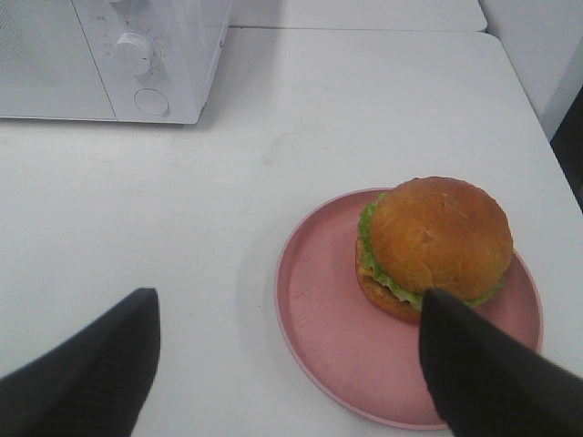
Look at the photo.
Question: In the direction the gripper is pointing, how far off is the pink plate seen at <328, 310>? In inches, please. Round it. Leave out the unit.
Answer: 9

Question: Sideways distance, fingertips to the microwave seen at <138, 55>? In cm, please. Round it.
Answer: 14 left

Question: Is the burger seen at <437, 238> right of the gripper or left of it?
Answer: right

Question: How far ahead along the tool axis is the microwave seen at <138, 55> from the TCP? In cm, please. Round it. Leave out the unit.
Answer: 36

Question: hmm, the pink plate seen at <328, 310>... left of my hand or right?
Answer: right

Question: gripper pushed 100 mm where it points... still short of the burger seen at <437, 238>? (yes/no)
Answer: yes

